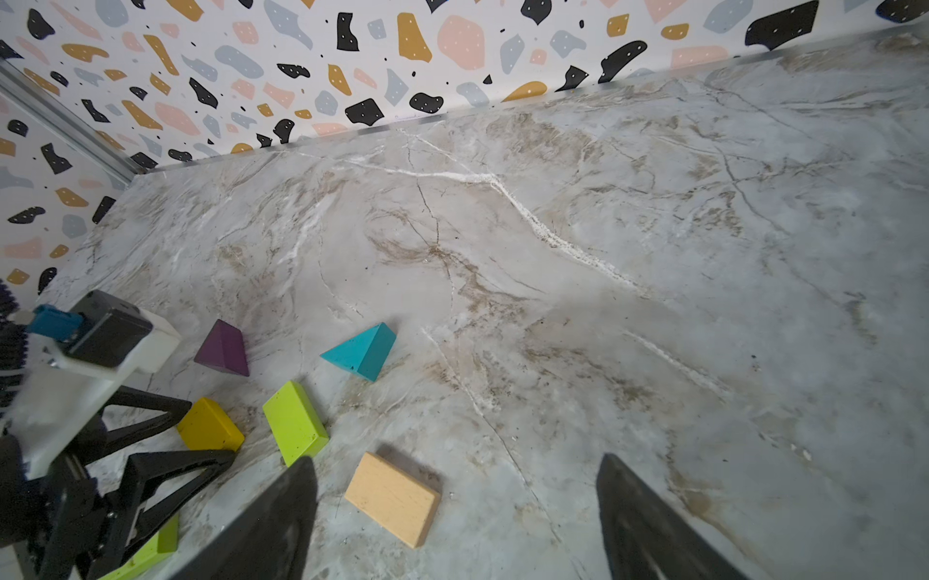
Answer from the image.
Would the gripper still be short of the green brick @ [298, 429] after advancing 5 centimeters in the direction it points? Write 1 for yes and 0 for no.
1

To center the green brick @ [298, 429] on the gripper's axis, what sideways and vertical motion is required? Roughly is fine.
12 centimeters to the left, then 11 centimeters down

